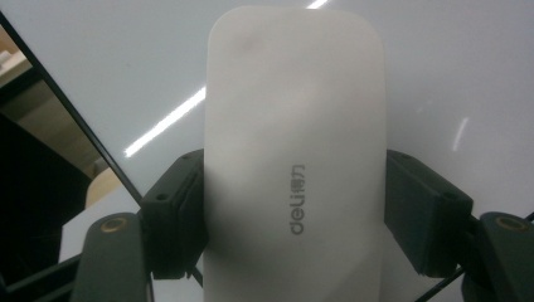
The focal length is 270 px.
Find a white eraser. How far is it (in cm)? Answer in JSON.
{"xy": [295, 151], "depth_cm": 9.1}
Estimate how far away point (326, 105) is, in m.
0.092
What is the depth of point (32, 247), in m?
1.063
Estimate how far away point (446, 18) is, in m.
0.116
